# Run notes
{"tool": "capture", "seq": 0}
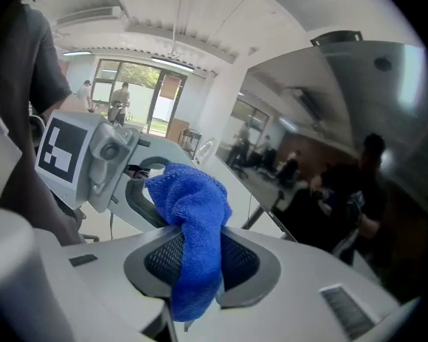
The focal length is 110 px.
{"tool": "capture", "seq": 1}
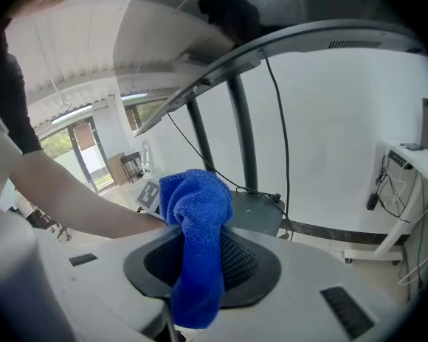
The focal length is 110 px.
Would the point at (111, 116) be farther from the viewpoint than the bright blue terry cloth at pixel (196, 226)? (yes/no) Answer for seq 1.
yes

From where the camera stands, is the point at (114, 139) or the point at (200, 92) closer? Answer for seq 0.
point at (114, 139)

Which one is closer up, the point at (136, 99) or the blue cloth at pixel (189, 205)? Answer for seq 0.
blue cloth at pixel (189, 205)

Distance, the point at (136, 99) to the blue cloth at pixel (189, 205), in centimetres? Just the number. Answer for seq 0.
397.2

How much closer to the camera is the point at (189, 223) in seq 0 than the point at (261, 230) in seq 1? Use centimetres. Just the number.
18.8

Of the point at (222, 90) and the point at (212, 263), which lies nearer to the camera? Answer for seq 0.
point at (212, 263)

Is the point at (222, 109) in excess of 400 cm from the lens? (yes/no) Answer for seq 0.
no

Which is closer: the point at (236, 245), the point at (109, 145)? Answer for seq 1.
point at (236, 245)

